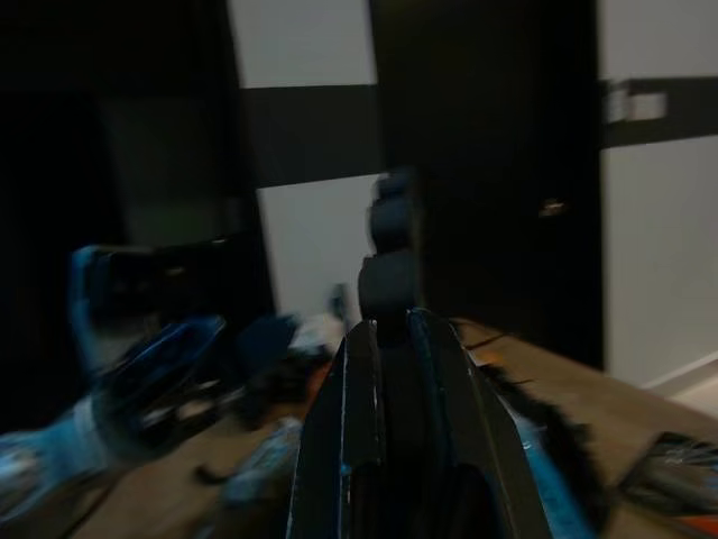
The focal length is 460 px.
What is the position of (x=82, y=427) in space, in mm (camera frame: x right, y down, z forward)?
(-174, 105, 288)

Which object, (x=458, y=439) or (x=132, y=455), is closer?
(x=458, y=439)

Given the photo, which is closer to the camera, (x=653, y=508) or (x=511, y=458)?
(x=511, y=458)

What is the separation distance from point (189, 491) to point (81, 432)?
9.66 inches

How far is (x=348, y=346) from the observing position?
90mm

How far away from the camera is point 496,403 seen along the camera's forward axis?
0.244ft

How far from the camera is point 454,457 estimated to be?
64 millimetres

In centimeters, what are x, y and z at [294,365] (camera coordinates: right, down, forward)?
(-9.0, 14.7, 64.8)

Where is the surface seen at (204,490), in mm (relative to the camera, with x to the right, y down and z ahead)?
(-164, 245, 487)

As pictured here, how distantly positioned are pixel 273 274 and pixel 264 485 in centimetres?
63.8

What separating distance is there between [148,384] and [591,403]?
1.676 feet

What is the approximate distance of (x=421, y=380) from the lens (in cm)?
7.9

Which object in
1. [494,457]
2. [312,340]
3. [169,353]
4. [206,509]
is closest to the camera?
[494,457]

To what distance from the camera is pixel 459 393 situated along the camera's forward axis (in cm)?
7.3

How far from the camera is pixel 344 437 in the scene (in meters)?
0.07

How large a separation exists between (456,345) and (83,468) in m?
0.30

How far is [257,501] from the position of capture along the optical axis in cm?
41.9

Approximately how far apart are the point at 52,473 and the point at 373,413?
31.0cm

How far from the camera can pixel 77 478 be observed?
0.29 metres

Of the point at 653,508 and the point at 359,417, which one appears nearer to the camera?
the point at 359,417

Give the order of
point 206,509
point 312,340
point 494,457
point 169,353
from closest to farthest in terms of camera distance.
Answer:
point 494,457
point 169,353
point 206,509
point 312,340

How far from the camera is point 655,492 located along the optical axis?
1.331ft

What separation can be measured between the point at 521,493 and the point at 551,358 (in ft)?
2.38
